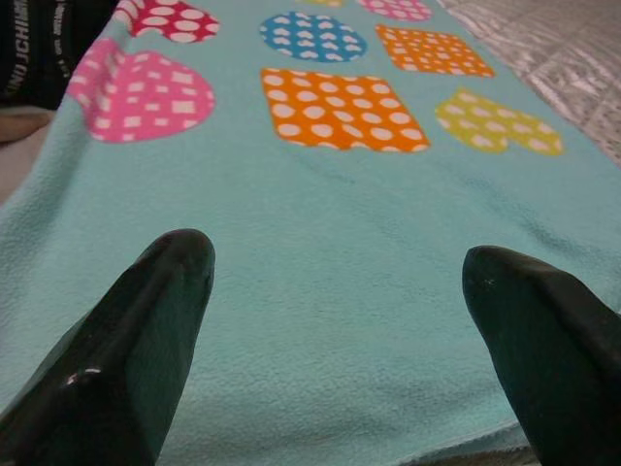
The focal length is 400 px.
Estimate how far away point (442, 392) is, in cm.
18.7
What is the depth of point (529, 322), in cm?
7.4
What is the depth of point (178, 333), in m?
0.078
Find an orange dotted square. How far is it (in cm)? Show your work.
Position in the image: (317, 109)
Edge pixels: (269, 105), (412, 117)
Size in pixels = sqrt((412 - 269)**2 + (117 - 105)**2) = 144 px
Actual size ~ 13.7 cm
Distance = focal length * actual size / size in pixels = 400 * 13.7 / 144 = 38.1 cm
